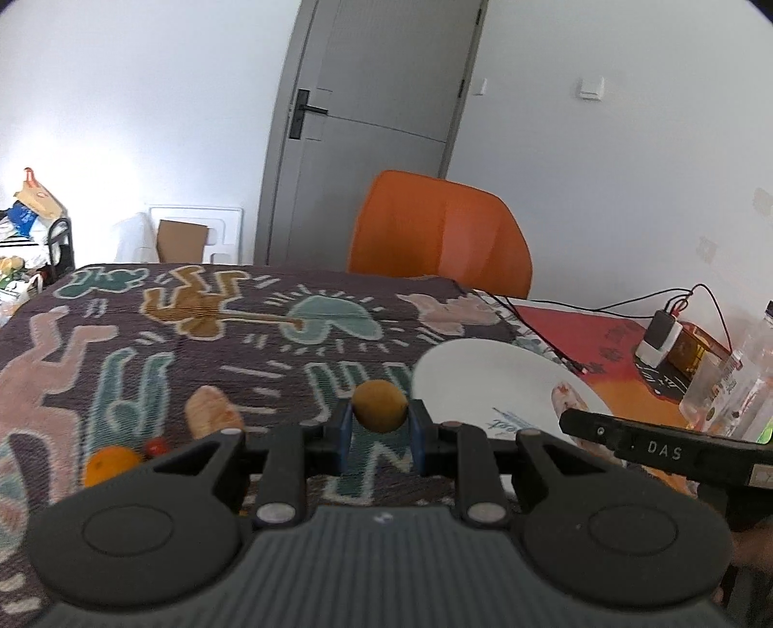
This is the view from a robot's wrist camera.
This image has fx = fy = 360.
Operator: After a quarter turn clockwise of the image, which of the orange chair at pixel (440, 237) or the door at pixel (367, 131) lies closer to the left edge?
Options: the orange chair | the door
Robot: the orange chair
Operator: If you guide a person sharing the camera's view toward the charger box at pixel (660, 343) by clock directions, with 12 straight ahead, is it closer to 9 o'clock or 3 o'clock?
Options: 9 o'clock | 3 o'clock
Robot: 3 o'clock
Operator: Which of the door at pixel (367, 131) or the small brown-yellow round fruit at pixel (379, 406) could the wrist camera touch with a longer straight move?
Options: the door | the small brown-yellow round fruit
Robot: the door
